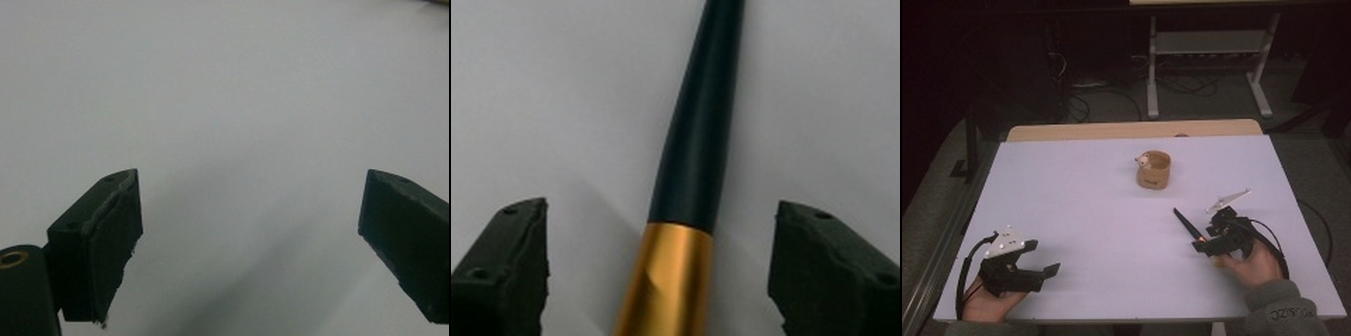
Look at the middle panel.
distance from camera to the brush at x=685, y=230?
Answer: approx. 112 millimeters
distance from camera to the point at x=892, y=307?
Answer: approx. 69 millimeters
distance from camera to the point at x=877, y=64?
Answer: approx. 139 millimeters
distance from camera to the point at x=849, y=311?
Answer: approx. 71 millimeters
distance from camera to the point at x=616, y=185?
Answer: approx. 127 millimeters
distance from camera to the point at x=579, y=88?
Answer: approx. 137 millimeters
